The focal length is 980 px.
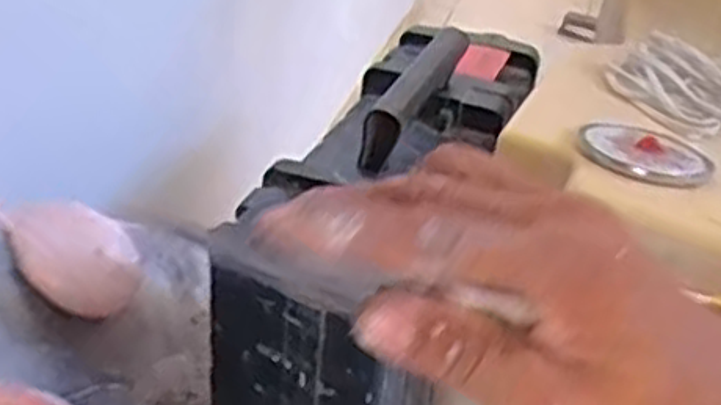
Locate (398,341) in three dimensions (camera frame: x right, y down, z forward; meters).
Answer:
(0.010, 0.037, 0.261)

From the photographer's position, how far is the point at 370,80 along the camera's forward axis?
3.017ft

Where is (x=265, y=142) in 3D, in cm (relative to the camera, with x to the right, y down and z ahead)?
(-19.5, -12.4, 201.6)

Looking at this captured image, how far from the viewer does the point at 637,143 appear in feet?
2.285

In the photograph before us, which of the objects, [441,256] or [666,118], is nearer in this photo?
[441,256]

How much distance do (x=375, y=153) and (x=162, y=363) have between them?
0.429 meters

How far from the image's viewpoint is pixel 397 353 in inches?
10.31

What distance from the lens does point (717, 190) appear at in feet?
2.184

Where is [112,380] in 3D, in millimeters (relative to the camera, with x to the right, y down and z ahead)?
(-73, 52, 283)

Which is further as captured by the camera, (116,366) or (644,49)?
(644,49)

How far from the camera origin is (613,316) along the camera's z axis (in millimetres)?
247

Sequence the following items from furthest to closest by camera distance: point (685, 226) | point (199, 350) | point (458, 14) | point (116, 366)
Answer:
point (458, 14), point (685, 226), point (199, 350), point (116, 366)

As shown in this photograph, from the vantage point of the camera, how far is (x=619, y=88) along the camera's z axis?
83.5 cm

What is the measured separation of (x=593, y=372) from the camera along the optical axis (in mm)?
248

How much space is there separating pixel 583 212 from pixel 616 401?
5.0cm

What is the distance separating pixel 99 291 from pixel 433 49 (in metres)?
0.581

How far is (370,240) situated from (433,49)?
0.601 meters

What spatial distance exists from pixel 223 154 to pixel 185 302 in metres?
1.772

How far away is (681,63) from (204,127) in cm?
136.2

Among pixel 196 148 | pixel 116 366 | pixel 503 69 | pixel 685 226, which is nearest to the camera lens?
pixel 116 366

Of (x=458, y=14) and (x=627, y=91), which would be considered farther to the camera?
(x=458, y=14)

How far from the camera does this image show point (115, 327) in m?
0.293

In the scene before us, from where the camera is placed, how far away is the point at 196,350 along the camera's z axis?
1.050ft
